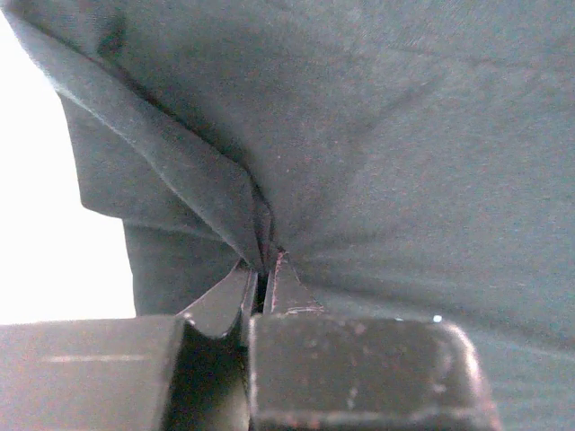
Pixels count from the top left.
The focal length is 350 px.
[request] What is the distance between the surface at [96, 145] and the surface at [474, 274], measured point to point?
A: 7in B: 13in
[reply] A
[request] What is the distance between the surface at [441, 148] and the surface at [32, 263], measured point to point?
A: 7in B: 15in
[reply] A
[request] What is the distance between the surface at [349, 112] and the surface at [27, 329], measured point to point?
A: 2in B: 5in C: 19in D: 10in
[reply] B
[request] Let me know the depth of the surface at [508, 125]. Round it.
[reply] 6in.
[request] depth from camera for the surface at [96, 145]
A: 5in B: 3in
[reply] A
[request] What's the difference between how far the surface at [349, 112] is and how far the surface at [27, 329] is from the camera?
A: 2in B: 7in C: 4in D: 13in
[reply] C
